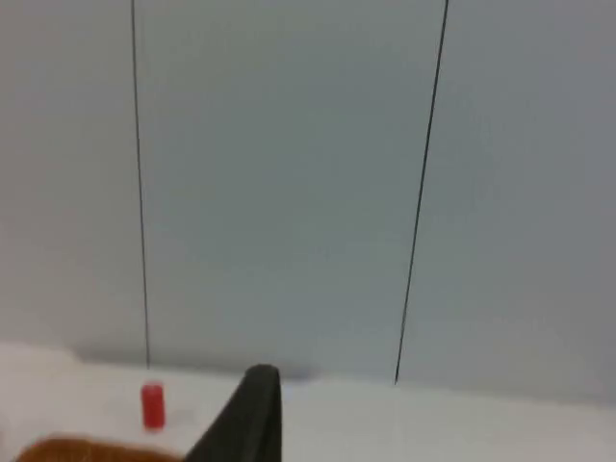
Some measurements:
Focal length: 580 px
> What is the Euclidean distance between the surface at (x=321, y=287) and the surface at (x=140, y=289)?
27.5 centimetres
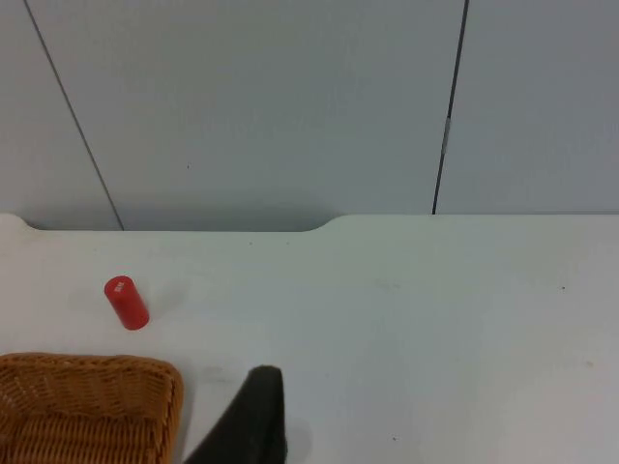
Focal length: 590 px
> What is the Euclidean distance between the surface at (x=322, y=257) and the surface at (x=309, y=282)?
3.9 centimetres
